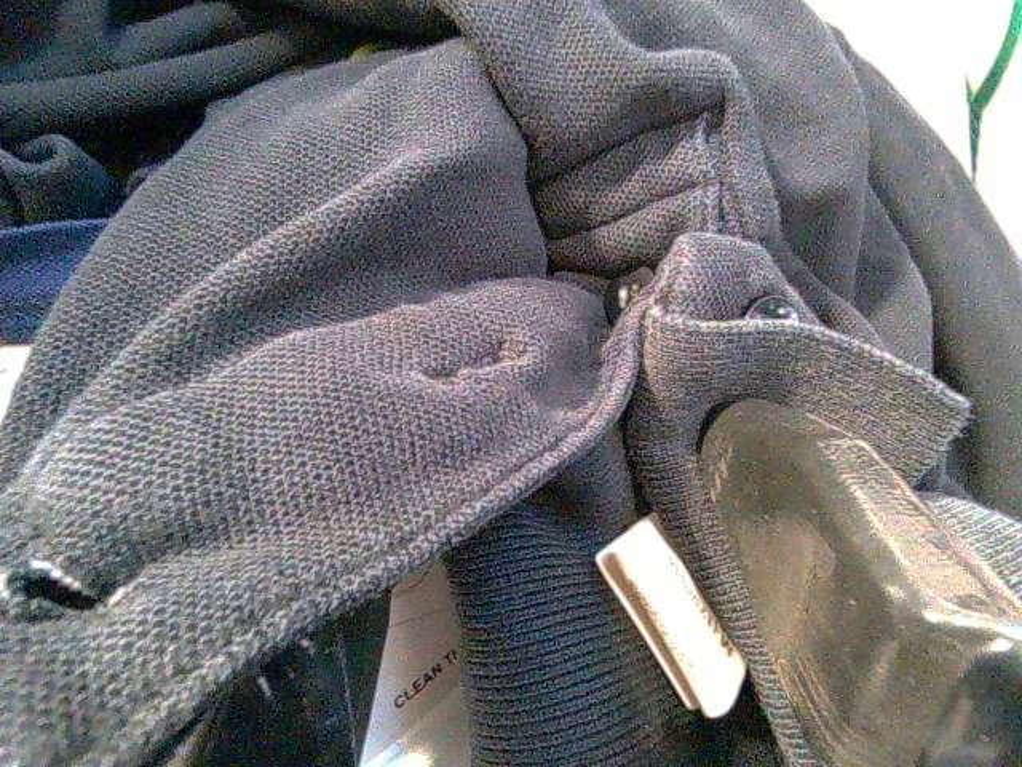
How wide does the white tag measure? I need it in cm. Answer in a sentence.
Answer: The breadth of the white tag is about 1 centimetre.
